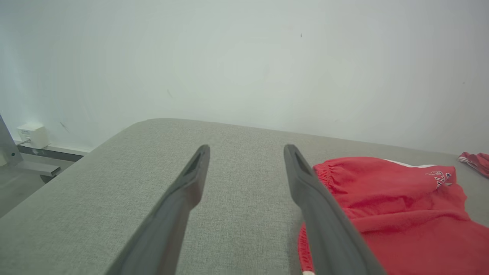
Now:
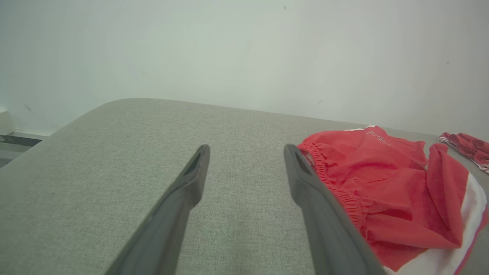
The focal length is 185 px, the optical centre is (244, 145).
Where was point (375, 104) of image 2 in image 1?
[391, 123]
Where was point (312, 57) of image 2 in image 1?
[327, 79]
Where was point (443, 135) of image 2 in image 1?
[462, 155]
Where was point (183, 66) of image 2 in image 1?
[206, 89]
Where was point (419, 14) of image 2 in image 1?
[431, 37]
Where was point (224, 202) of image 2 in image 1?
[252, 219]
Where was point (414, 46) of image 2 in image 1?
[428, 67]
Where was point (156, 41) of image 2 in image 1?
[183, 67]
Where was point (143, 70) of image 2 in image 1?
[169, 92]
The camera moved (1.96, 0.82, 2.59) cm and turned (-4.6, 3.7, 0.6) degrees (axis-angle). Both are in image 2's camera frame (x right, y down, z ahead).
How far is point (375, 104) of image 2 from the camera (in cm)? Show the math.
Match in image 1: (391, 123)
Lens distortion: small
Without the rotation = (391, 123) rotated by (4.6, -3.7, -0.6) degrees = (374, 108)
Shift in y = 108 − 104 = 4 px, too small to triangulate
Depth by eye ≈ 64.4 cm
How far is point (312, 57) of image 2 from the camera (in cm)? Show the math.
Match in image 1: (327, 79)
Lens distortion: small
Without the rotation = (327, 79) rotated by (4.6, -3.7, -0.6) degrees = (315, 63)
Shift in y = 63 − 57 = 6 px, too small to triangulate
Depth by eye ≈ 56.9 cm
